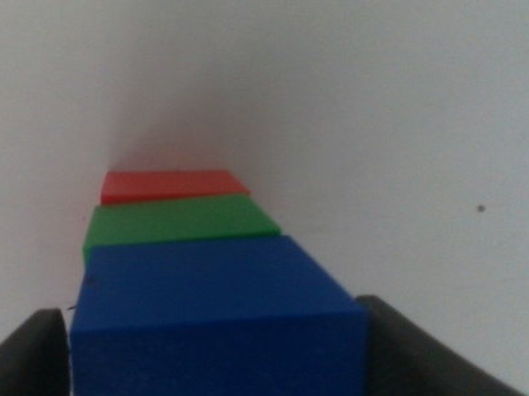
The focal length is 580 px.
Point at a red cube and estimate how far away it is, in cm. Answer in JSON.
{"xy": [170, 183], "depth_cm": 22.2}
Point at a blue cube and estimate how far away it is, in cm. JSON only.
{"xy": [216, 345], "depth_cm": 11.2}
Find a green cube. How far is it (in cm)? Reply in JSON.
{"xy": [170, 222], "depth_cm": 18.2}
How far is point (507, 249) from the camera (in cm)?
25.6
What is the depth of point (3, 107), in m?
0.223
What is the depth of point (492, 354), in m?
0.265
